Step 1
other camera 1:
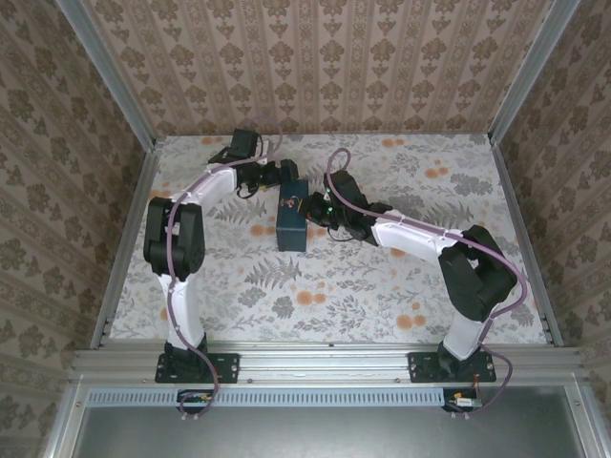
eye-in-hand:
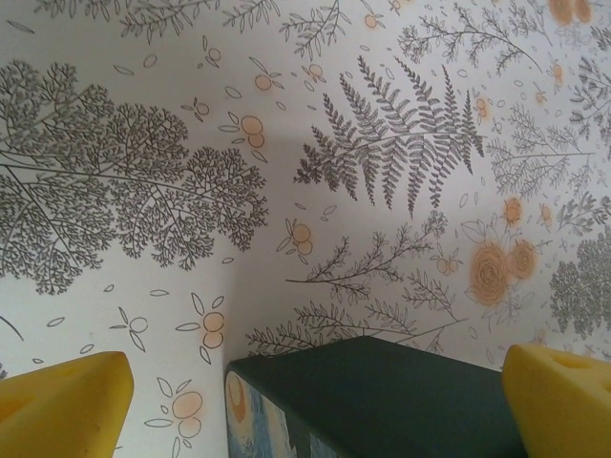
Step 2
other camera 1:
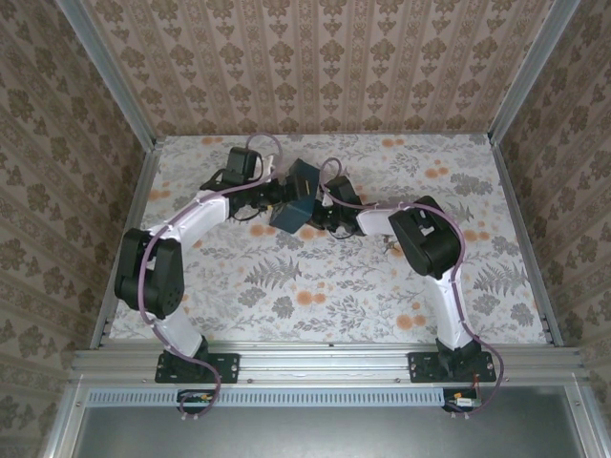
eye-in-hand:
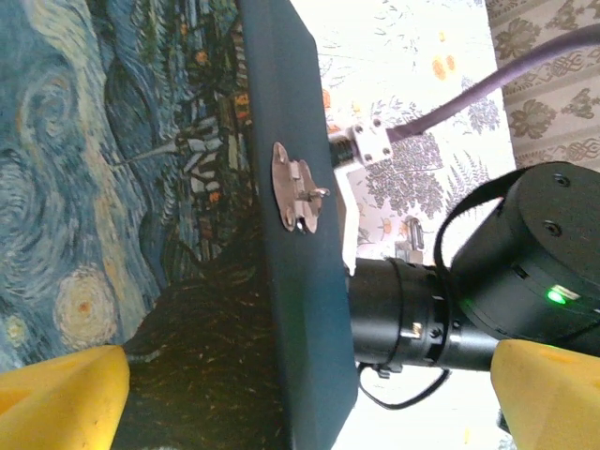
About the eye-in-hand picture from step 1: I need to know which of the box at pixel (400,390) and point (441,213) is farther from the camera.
Point (441,213).

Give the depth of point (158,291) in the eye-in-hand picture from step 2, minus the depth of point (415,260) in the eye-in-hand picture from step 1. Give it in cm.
-13.6 centimeters.

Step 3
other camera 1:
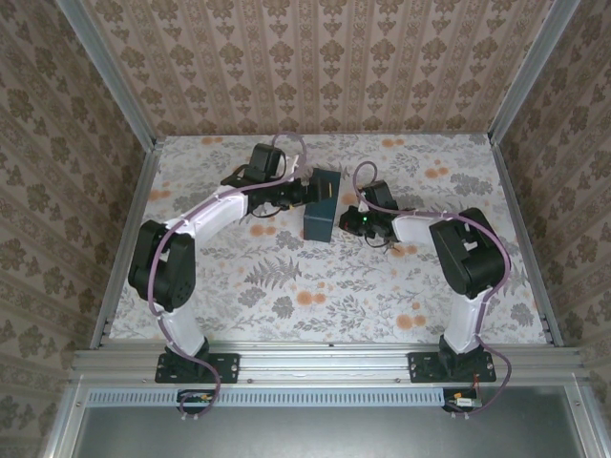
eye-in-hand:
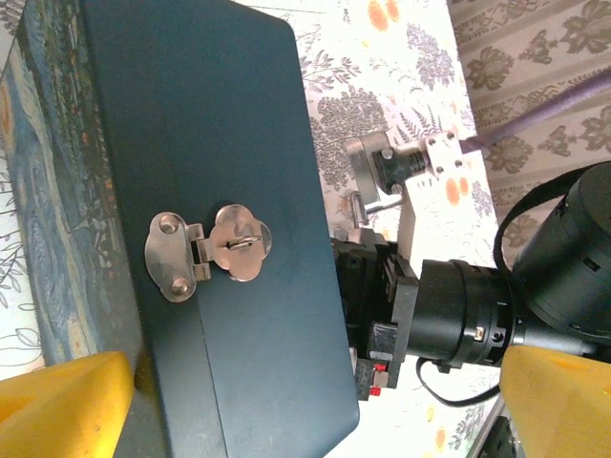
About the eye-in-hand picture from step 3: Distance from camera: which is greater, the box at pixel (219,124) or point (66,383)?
The box at pixel (219,124).

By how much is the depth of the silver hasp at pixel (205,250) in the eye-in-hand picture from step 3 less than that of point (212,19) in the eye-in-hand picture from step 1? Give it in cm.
8.0 centimeters.

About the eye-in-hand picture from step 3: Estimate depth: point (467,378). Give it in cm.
47.2 centimeters.

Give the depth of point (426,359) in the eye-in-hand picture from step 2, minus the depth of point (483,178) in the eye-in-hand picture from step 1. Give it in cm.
-8.1 centimeters.

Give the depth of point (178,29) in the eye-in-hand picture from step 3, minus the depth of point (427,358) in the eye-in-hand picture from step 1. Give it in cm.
-4.6 centimeters.

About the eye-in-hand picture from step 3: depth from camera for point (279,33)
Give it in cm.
13.2 centimeters.

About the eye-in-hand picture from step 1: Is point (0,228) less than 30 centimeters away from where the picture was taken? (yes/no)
Yes.

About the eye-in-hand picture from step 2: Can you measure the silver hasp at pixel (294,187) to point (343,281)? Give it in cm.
5.5 centimeters.

